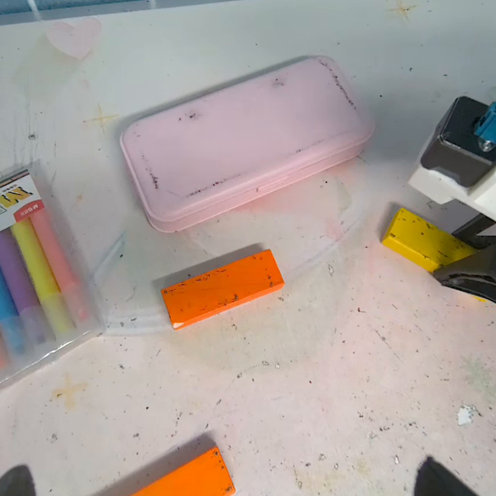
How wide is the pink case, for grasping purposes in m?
0.095 metres.
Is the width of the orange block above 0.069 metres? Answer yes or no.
No.
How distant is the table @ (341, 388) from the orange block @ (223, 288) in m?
0.109 metres.
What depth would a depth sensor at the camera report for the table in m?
0.281 metres.
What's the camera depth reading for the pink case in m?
0.309 metres.
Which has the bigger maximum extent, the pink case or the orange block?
The pink case.
